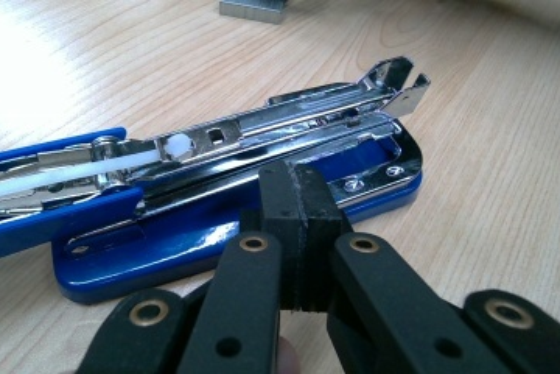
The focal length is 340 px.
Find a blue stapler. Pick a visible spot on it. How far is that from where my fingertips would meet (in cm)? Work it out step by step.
Where the fingertips would meet: at (283, 193), depth ≈ 11.2 cm
Blue stapler: at (133, 203), depth ≈ 9.1 cm
Forward = object depth − fingertip depth = 9.1 − 11.2 = -2.1 cm
Right of the fingertips ≈ -4.2 cm
Down from the fingertips ≈ 0.2 cm
Distance = √(forward² + right² + down²) = √((-2.1)² + (-4.2)² + 0.2²) = 4.7 cm
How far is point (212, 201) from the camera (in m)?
0.106
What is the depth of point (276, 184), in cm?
8.2
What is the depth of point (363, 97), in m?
0.121
